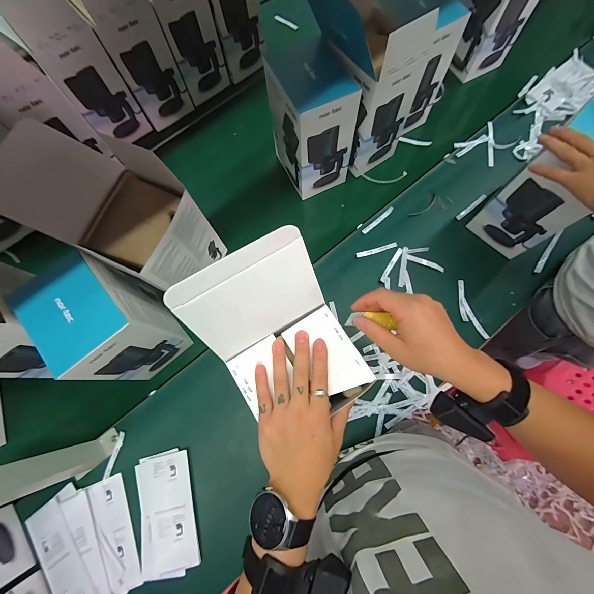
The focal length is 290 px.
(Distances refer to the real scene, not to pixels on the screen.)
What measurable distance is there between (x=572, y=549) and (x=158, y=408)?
23.35 inches

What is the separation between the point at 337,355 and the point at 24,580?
0.647 metres

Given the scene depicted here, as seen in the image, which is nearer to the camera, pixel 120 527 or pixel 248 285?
pixel 248 285

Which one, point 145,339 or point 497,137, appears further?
point 497,137

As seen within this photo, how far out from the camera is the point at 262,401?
0.338 meters

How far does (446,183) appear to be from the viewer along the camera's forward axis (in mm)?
682

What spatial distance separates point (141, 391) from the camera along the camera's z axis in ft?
2.605

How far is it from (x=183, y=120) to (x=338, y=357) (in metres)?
0.758

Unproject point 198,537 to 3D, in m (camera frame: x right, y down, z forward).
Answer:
(-0.172, 0.420, 0.514)

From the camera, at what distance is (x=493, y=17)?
617mm

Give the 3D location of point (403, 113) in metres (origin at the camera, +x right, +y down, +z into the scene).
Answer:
(0.214, -0.370, 0.592)

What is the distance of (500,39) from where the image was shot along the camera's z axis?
0.676m

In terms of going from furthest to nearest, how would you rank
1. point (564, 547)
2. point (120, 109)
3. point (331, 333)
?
point (120, 109) → point (331, 333) → point (564, 547)

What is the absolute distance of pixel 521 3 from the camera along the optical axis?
1.993 feet

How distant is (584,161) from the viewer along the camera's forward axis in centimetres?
37.7

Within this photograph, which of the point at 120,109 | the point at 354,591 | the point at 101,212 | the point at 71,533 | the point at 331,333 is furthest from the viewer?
the point at 120,109

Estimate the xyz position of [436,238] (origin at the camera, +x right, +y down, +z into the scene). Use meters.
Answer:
(0.301, -0.126, 0.637)

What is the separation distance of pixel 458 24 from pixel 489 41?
231 mm

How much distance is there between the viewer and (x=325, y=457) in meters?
0.311

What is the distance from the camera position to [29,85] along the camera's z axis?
19.25 inches

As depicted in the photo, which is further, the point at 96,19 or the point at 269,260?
the point at 96,19

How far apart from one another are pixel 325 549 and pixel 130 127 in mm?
901

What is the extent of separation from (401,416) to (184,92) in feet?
2.859
